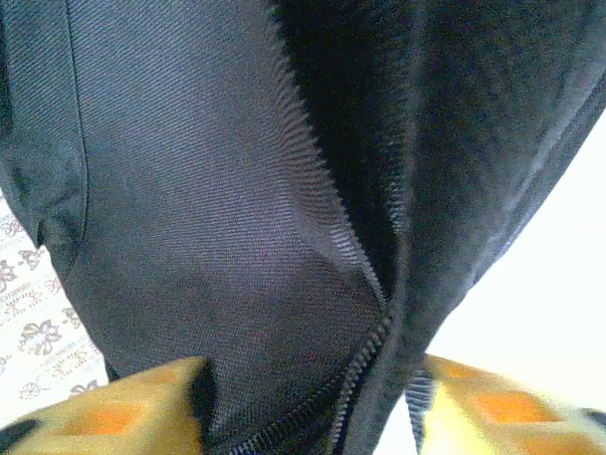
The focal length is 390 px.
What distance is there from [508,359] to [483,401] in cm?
18.5

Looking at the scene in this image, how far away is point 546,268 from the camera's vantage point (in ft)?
0.601

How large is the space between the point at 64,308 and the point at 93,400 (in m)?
0.793

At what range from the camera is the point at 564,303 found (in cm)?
18.6

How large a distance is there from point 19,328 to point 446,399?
32.86 inches

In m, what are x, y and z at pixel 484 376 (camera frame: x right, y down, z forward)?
(0.036, 0.029, 0.076)

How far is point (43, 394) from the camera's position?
26.28 inches

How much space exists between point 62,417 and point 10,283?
0.825 meters

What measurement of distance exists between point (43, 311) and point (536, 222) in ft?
2.682

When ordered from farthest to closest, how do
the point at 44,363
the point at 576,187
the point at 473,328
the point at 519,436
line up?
the point at 44,363
the point at 473,328
the point at 576,187
the point at 519,436

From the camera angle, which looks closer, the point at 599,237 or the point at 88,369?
the point at 599,237

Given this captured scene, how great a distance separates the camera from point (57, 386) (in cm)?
68.1

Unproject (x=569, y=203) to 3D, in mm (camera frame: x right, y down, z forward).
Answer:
(113, -10, 162)

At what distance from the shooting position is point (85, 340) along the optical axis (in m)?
0.729

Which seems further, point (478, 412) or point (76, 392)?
point (76, 392)

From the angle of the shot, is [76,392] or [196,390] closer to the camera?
[196,390]

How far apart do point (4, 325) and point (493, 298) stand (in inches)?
31.56

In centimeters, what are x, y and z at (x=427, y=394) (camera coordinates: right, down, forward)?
(2.5, 3.4, 7.8)

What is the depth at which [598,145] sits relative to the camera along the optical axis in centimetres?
14.6

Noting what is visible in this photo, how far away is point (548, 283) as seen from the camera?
0.186 metres

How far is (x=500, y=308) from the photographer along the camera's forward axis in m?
0.212

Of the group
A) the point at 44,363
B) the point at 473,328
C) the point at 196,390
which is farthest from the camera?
the point at 44,363

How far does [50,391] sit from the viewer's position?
67.4cm
